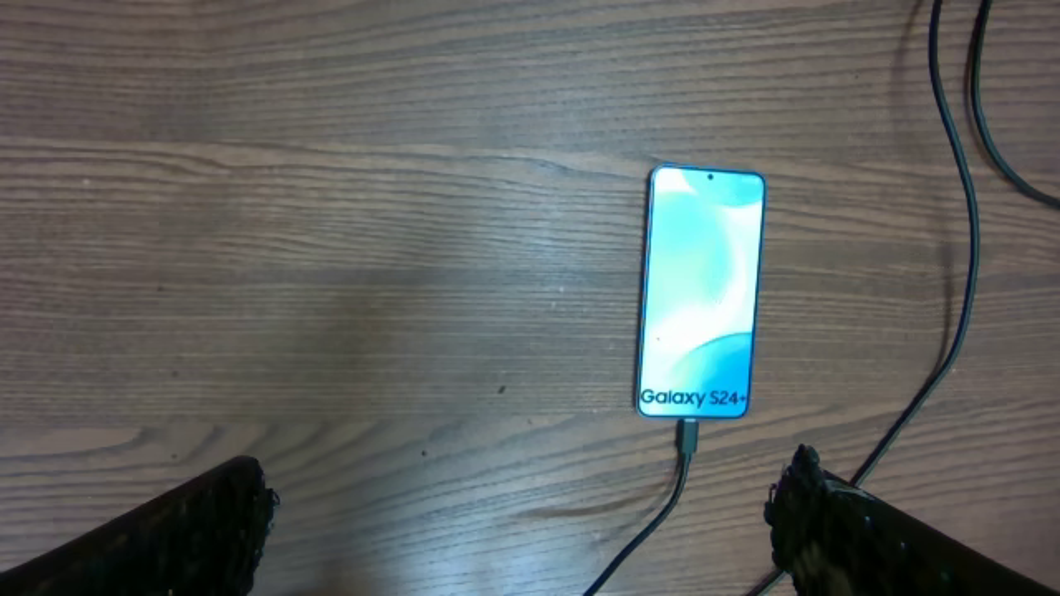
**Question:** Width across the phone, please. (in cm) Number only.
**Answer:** 7.4

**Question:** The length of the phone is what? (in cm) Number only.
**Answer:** 15.6

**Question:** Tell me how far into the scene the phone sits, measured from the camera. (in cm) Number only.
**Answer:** 33.4

